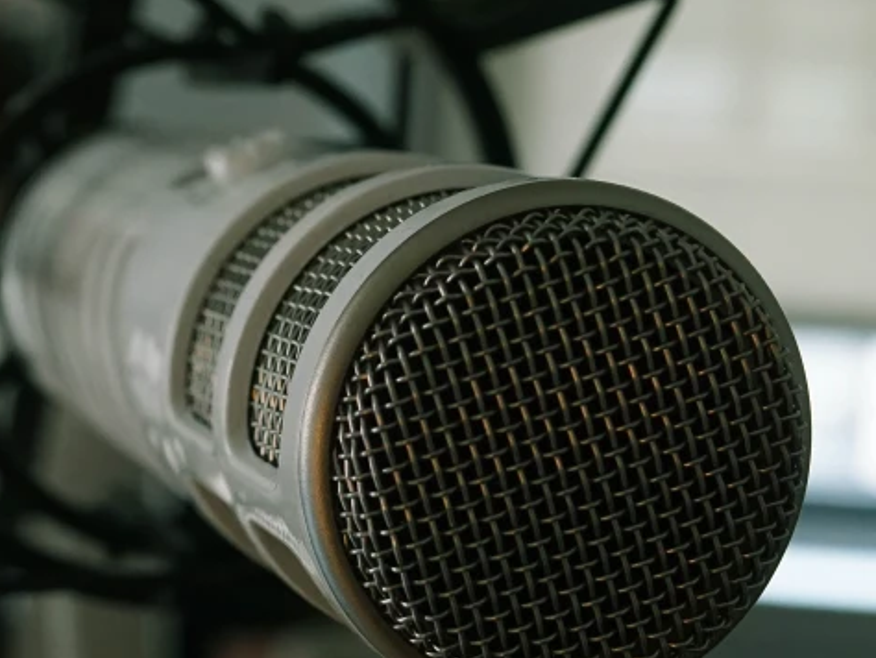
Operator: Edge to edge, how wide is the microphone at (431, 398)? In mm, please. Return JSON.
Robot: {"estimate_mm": 46}
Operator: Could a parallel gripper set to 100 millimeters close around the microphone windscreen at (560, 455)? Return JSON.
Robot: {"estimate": true}
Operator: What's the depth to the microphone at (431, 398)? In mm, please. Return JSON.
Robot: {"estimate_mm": 209}
